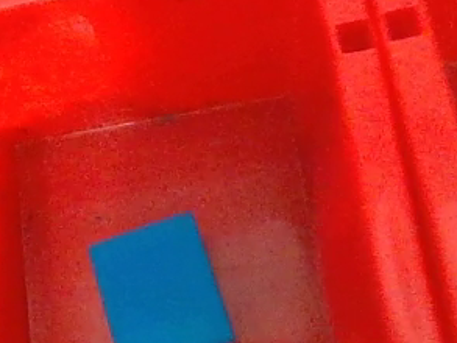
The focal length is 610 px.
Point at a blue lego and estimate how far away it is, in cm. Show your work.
Position in the image: (161, 298)
Endpoints: (110, 322), (216, 287)
Apparent span = sqrt((216 - 110)^2 + (322 - 287)^2) = 112 px
Physical span ≈ 3.0 cm
Distance from the camera = focal length * physical span / apparent span = 610 * 3.0 / 112 = 16.3 cm
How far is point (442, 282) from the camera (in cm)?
11.3
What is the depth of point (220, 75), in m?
0.19
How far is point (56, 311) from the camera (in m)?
0.21
